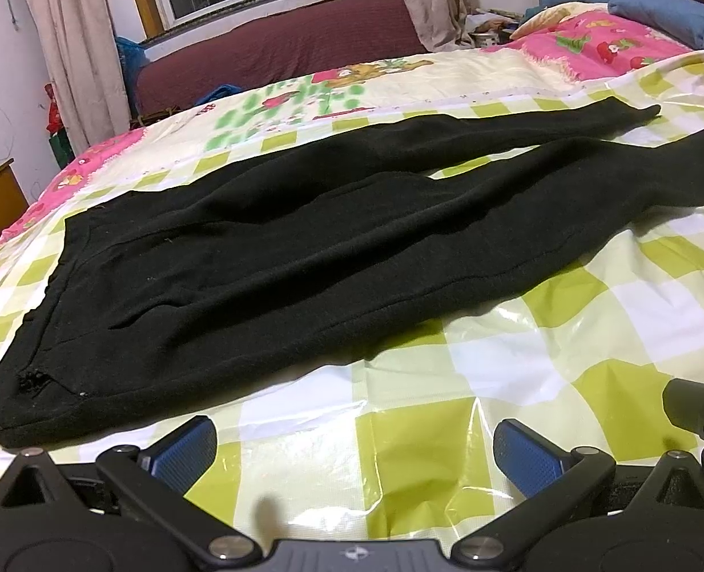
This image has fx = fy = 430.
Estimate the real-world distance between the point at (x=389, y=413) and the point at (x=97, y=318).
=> I'd say 24.9 cm.
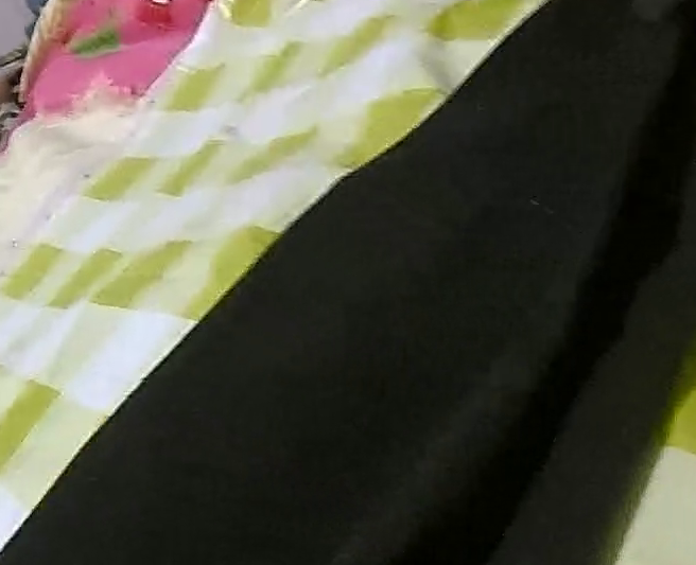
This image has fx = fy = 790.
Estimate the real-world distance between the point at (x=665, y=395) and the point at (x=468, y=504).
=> I'd say 5.7 cm.
